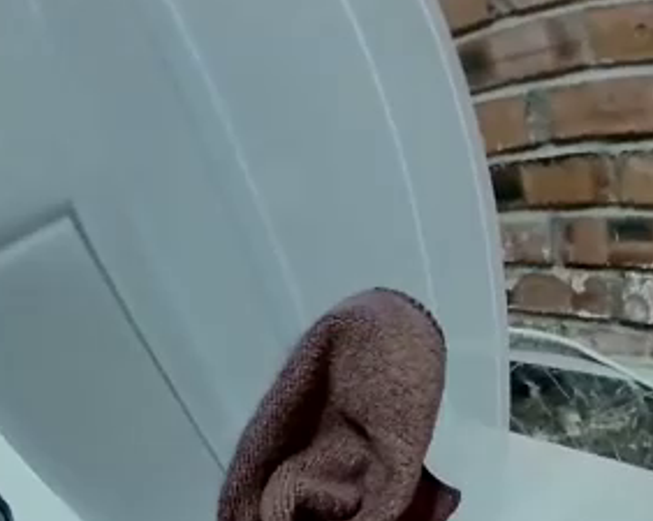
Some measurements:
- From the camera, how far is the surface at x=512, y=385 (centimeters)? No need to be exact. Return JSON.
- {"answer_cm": 41}
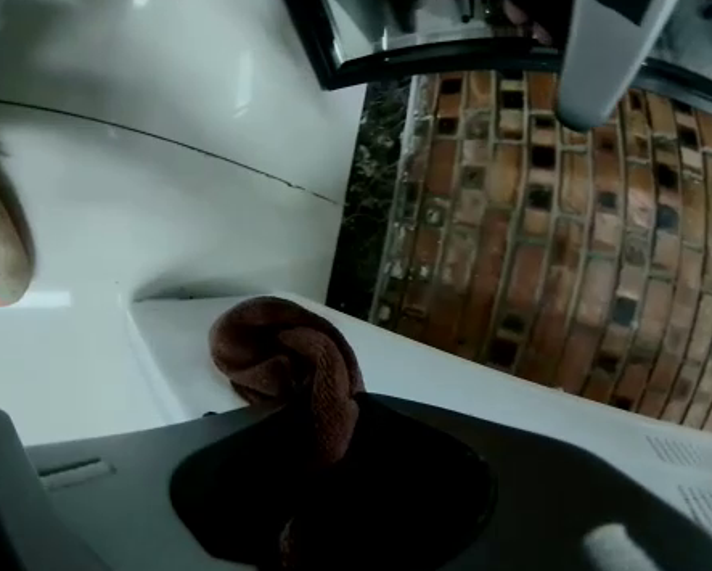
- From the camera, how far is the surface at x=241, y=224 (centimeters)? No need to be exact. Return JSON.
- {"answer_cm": 33}
